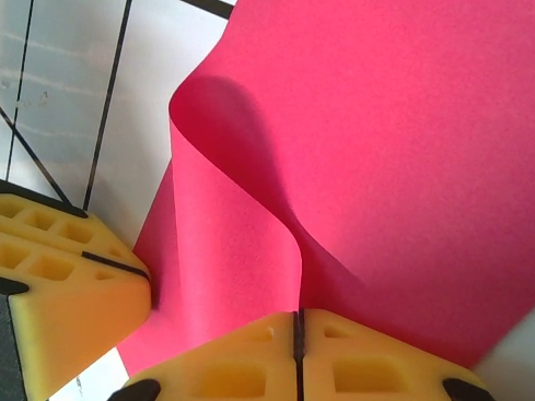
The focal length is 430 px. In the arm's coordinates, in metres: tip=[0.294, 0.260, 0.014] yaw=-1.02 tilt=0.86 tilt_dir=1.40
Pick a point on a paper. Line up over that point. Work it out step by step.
Paper: pixel (406, 128)
Spot straight below the gripper: (313, 330)
Gap right in the picture ≈ 0.026 m
Gap up in the picture ≈ 0.042 m
Picture right, in the arm's axes = (cos(yaw), sin(yaw)) = (cos(-1.02), sin(-1.02)) = (0.523, -0.852)
Picture up, in the arm's axes = (-sin(yaw), cos(yaw)) = (0.852, 0.523)
Move = gap right × picture right + gap up × picture up = 0.026 × (0.523, -0.852) + 0.042 × (0.852, 0.523) = (0.049, 0.000) m
Target = tip + move = (0.294, 0.260) + (0.049, 0.000) = (0.343, 0.260) m
Distance to move = √(0.049² + 0.000²) = 0.049 m
Lined up to begin with (within 0.02 m)? 0.049 ≥ 0.02, so no
